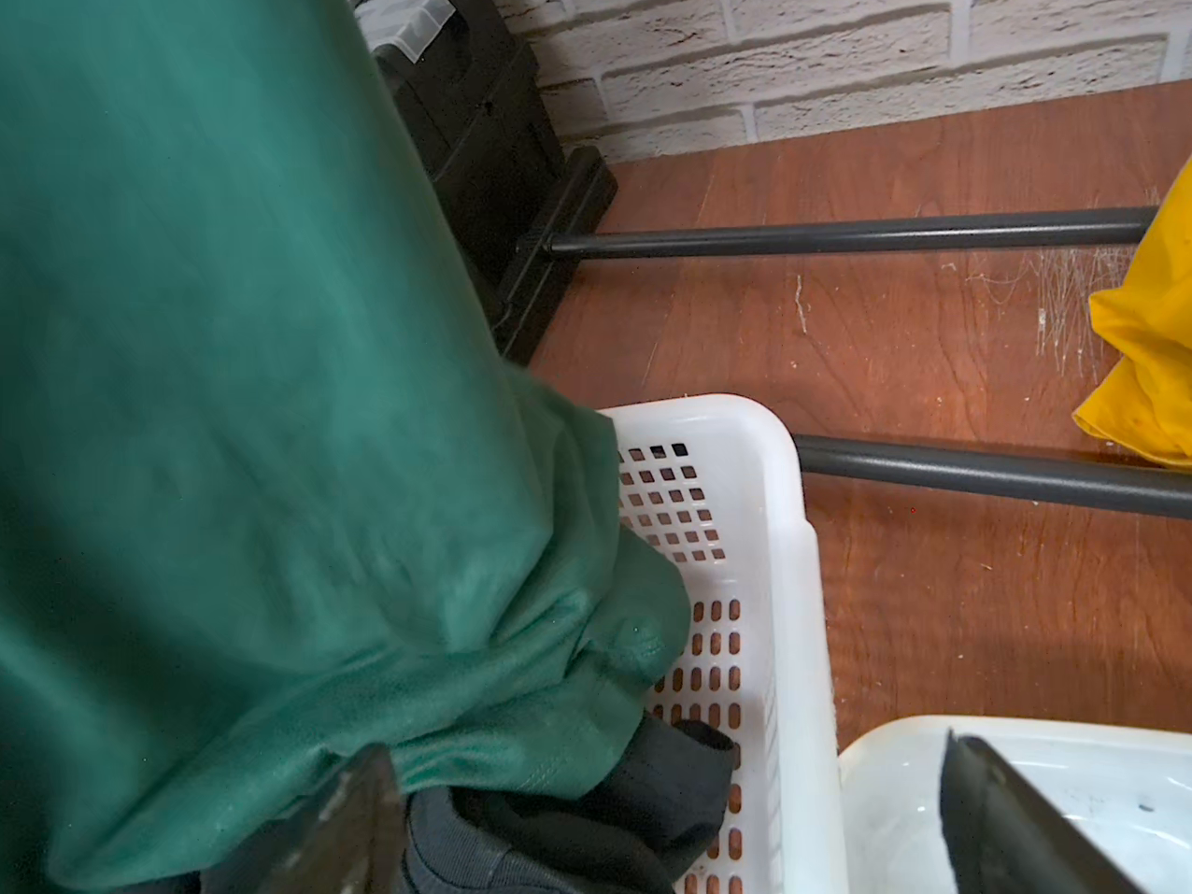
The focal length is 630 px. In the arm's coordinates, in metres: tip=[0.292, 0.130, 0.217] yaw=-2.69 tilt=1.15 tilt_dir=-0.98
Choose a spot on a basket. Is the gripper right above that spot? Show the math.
Basket: at (709, 465)
Where the gripper would land: (792, 853)
Gap right in the image ≈ -0.025 m
Gap up in the image ≈ 0.137 m
Image right, in the arm's axes = (cos(yaw), sin(yaw)) = (cos(-2.69), sin(-2.69)) = (-0.900, -0.436)
Image up, in the arm's axes = (-sin(yaw), cos(yaw)) = (0.436, -0.900)
Move = gap right × image right + gap up × image up = -0.025 × (-0.900, -0.436) + 0.137 × (0.436, -0.900) = (0.082, -0.112) m
Goal = tip + move = (0.292, 0.130) + (0.082, -0.112) = (0.374, 0.018) m
Length of the move = √(0.082² + (-0.112)²) = 0.139 m
Lined up (within 0.02 m)? 0.139 ≥ 0.02, so no
